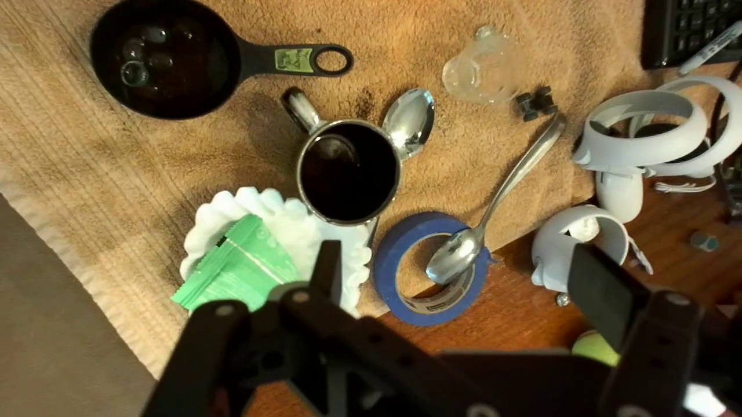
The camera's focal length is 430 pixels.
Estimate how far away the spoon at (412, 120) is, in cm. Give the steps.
Actual size: about 4.4 cm
Edge pixels: (399, 97), (425, 143)
Apparent size = sqrt((425 - 399)^2 + (143 - 97)^2) = 53 px
Depth = focal length * actual size / apparent size = 430 * 4.4 / 53 = 35.7 cm
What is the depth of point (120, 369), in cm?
110.9
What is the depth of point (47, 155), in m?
0.316
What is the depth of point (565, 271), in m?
0.395
